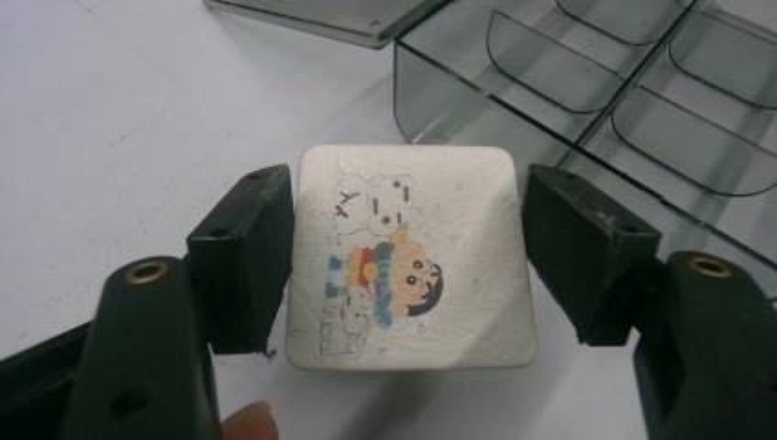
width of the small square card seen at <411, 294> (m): 0.05
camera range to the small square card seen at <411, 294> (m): 0.09
